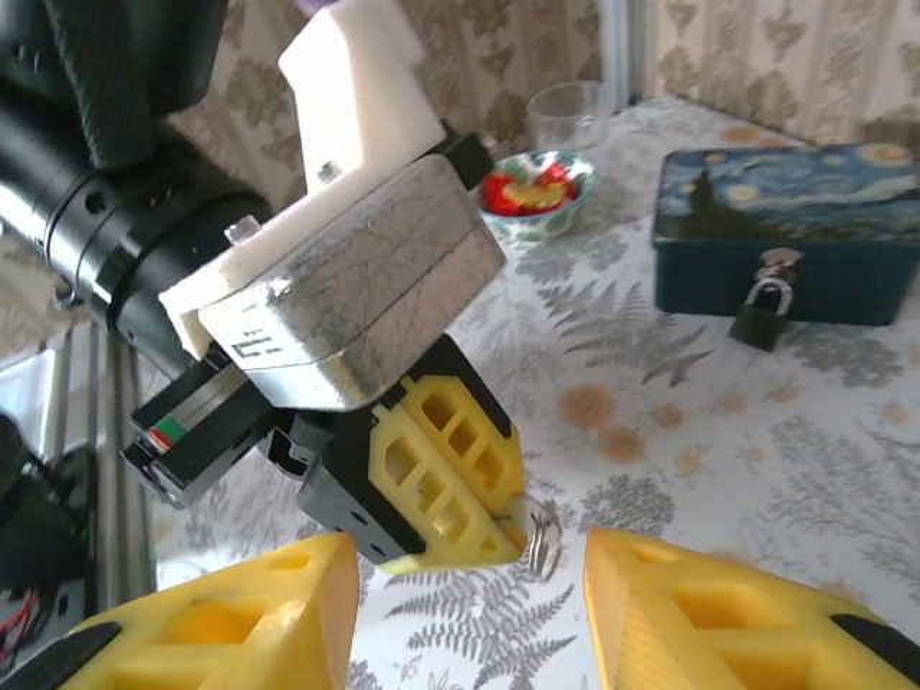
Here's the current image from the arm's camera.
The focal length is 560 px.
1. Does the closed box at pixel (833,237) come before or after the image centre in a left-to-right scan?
after
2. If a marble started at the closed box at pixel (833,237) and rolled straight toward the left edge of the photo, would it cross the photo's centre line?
yes
